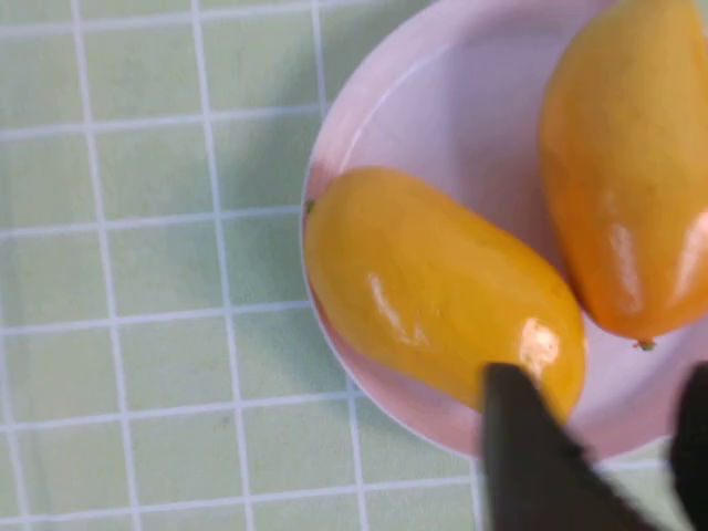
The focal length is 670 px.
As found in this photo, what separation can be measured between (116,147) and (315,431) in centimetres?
14.2

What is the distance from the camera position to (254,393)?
10.89 inches

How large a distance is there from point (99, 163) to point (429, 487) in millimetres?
189

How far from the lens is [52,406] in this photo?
0.279 metres

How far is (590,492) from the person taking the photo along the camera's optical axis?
0.229ft

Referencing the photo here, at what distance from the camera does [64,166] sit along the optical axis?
0.900 feet

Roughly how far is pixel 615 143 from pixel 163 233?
174mm

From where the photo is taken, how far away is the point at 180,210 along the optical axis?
0.274m

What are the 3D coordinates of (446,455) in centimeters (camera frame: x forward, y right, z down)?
(27.4, 4.0, 7.4)

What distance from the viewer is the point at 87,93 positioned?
27.2cm

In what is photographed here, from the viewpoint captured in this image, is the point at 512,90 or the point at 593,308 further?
the point at 512,90

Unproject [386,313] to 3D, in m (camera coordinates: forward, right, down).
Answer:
(0.221, 0.012, 0.013)

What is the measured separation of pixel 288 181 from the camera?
272 millimetres

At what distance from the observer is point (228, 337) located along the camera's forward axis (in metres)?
0.276

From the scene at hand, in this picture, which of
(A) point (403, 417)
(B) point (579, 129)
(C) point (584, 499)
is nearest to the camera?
(C) point (584, 499)

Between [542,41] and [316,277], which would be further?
[542,41]

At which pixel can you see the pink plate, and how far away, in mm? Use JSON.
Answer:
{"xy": [443, 99], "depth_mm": 265}
